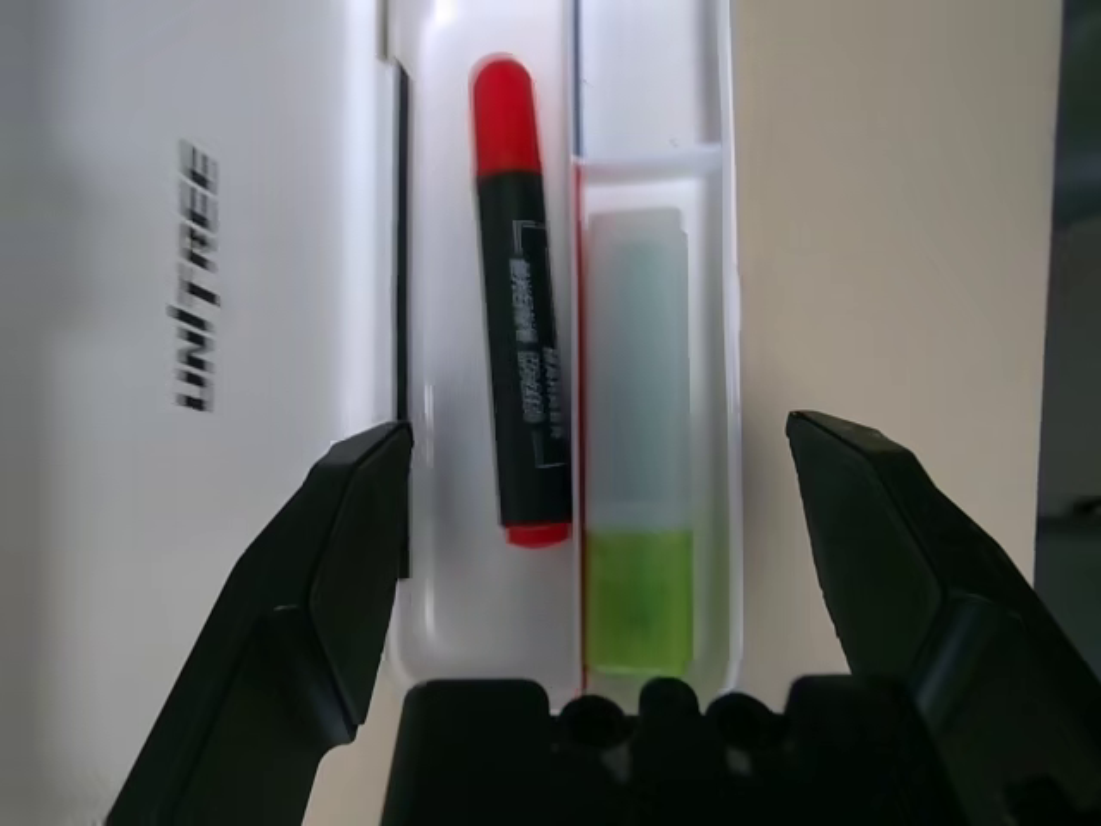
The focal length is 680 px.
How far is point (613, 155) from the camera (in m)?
0.17
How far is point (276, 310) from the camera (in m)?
0.15
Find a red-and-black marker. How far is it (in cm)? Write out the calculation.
Pixel: (525, 362)
Opposite edges: (505, 58), (539, 546)
Apparent span = sqrt((539 - 505)^2 + (546 - 58)^2) = 489 px
True span: about 12.5 cm
Distance = focal length * true span / apparent span = 680 * 12.5 / 489 = 17.4 cm
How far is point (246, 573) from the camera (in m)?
0.08
